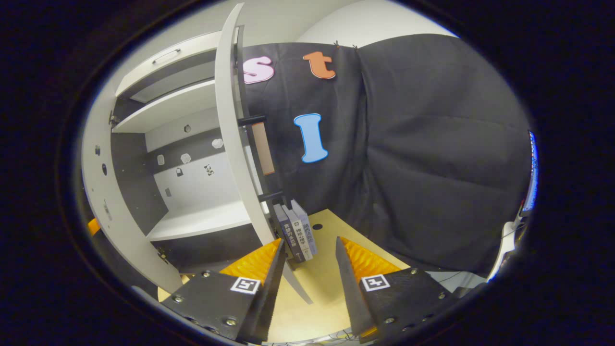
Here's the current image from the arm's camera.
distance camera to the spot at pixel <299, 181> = 31.5 inches
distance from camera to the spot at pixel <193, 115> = 16.3 inches
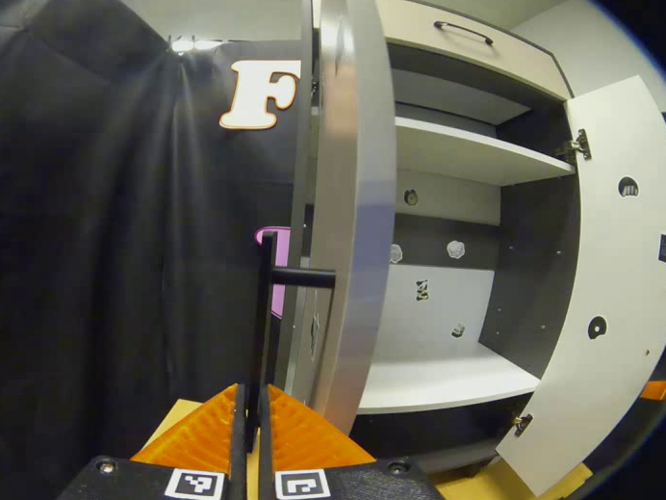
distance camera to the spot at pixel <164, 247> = 30.4 inches
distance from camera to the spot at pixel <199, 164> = 31.5 inches
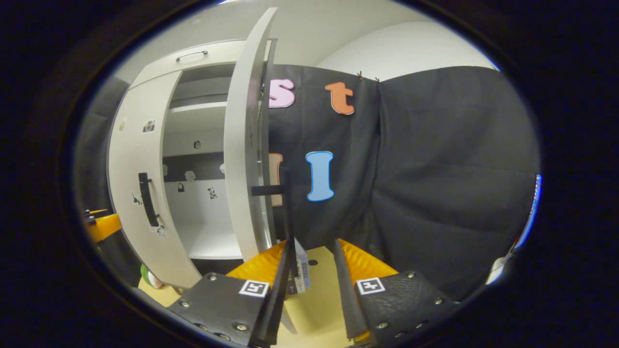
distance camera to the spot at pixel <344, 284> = 2.9 inches
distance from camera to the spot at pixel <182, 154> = 16.1 inches
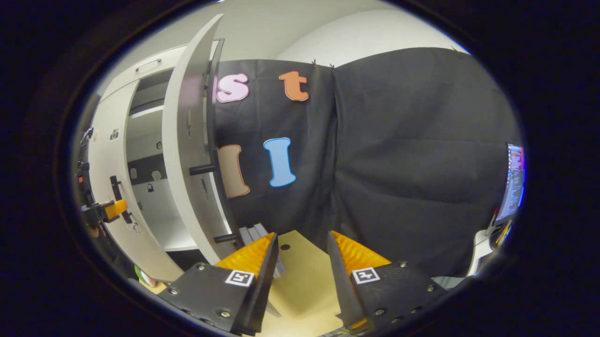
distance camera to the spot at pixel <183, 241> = 12.3 inches
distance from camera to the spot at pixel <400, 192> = 21.9 inches
